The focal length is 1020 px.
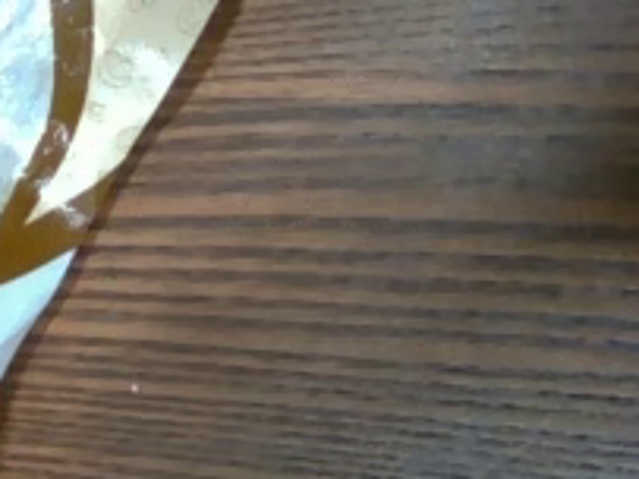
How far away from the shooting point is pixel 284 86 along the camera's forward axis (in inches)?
5.88

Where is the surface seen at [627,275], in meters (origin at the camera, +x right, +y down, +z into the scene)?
(0.041, 0.005, 0.142)

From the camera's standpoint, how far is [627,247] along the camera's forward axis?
0.141 metres

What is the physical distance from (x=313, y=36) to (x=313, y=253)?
0.105 ft

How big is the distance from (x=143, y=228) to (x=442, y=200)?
0.156 ft

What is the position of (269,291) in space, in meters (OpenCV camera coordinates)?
(-0.008, 0.008, 0.157)

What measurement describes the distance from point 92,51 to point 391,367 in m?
0.065

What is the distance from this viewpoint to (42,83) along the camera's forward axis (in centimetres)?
15.4

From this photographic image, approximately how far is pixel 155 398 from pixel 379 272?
0.145ft

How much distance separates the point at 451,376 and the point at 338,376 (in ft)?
0.056

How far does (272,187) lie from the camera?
15.3cm

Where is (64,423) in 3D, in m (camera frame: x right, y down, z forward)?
(-0.044, 0.032, 0.173)

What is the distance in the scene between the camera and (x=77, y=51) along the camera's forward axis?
152mm

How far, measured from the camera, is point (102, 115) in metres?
0.155

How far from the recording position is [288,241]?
0.154 m

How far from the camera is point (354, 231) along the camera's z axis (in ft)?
0.497

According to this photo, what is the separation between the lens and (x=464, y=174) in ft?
0.475
